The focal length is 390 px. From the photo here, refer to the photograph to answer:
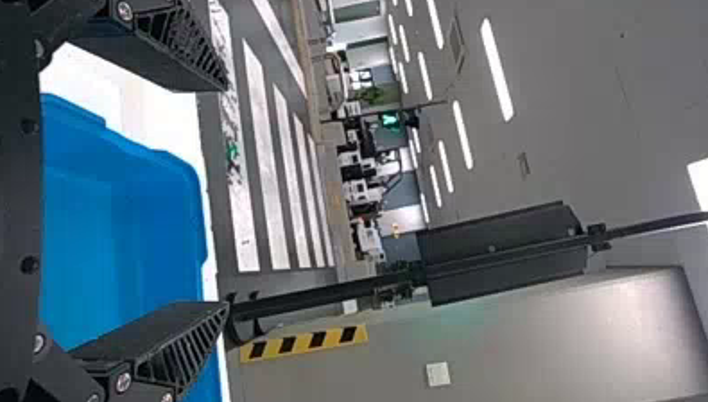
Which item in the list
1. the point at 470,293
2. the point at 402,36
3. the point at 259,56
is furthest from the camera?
the point at 402,36

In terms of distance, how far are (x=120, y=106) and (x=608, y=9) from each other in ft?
9.822

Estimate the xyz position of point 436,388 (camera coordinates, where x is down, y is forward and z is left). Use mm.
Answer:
(1099, 2277, -484)

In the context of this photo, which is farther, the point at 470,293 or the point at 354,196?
the point at 354,196

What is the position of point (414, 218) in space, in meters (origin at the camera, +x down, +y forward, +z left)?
(0.407, 9.409, -1.481)

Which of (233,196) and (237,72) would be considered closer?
(233,196)

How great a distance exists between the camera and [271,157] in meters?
4.028

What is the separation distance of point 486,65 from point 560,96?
1.890 meters

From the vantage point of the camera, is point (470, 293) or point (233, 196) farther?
point (233, 196)

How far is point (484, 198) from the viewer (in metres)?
6.194

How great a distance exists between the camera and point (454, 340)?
2298mm

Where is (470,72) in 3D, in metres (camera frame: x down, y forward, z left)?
(-1.899, 5.648, -1.723)

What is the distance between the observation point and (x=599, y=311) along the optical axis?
7.264 ft

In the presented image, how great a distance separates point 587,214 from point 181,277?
11.436 feet

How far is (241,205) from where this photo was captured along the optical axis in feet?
9.717

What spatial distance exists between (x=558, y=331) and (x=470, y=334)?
0.507m

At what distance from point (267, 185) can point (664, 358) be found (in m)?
3.177

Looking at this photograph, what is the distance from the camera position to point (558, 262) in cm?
169.0

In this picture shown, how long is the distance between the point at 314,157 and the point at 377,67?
2.450 metres

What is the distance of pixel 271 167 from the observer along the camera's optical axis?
12.973 ft

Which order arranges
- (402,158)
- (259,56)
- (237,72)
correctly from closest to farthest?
1. (237,72)
2. (259,56)
3. (402,158)

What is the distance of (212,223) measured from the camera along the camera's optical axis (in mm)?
2431

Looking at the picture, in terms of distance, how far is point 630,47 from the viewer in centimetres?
231.7
